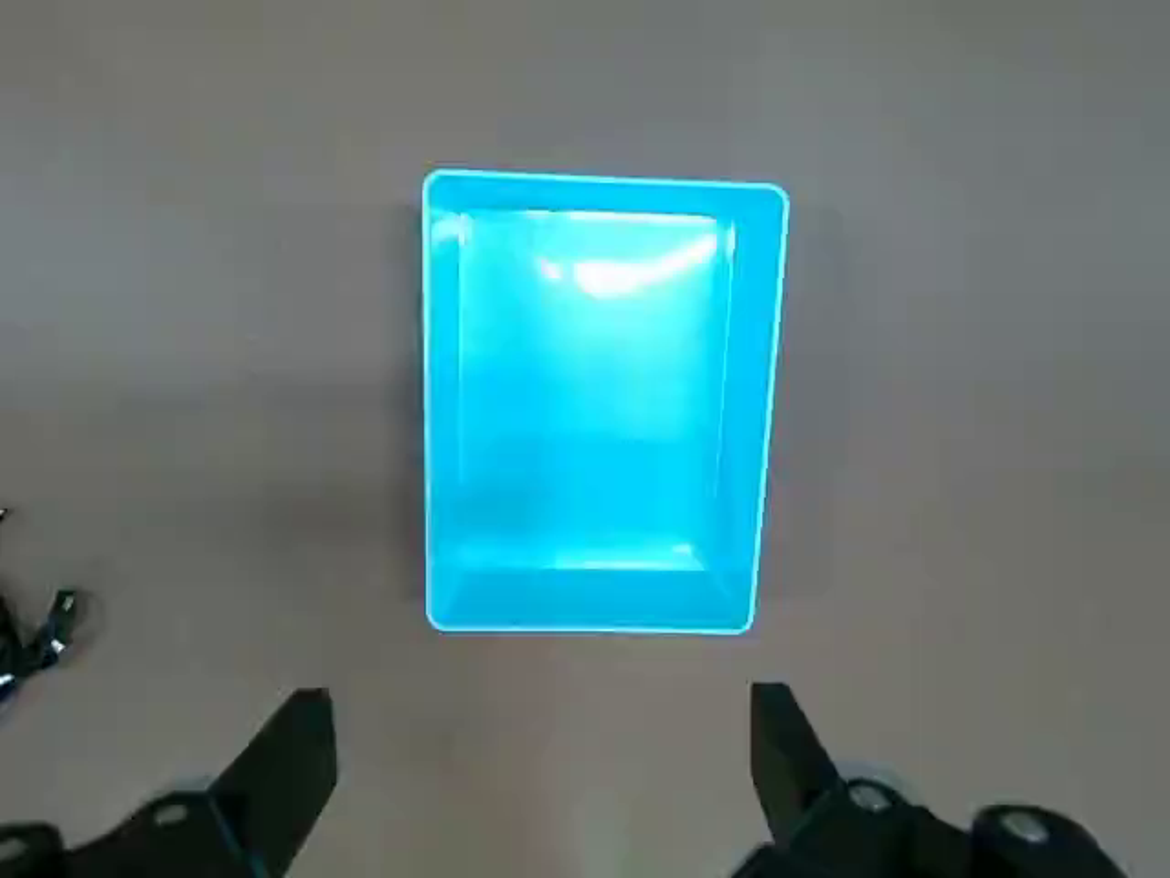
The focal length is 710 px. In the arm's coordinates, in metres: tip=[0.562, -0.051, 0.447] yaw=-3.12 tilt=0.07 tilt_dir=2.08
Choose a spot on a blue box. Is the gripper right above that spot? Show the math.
Blue box: pixel (595, 403)
Spot straight below the gripper: (560, 413)
Error right in the picture: about 0.029 m
Error up in the picture: about 0.008 m
Picture right, in the arm's axes = (cos(yaw), sin(yaw)) = (cos(-3.12), sin(-3.12)) = (-1.000, -0.022)
Picture up, in the arm's axes = (-sin(yaw), cos(yaw)) = (0.022, -1.000)
Move = error right * picture right + error up * picture up = 0.029 * (-1.000, -0.022) + 0.008 * (0.022, -1.000) = (-0.029, -0.009) m
New position = tip + move = (0.562, -0.051) + (-0.029, -0.009) = (0.533, -0.060) m
Distance to move = sqrt((-0.029)^2 + (-0.009)^2) = 0.030 m
Lined up (within 0.02 m)? 0.030 >= 0.02, so no
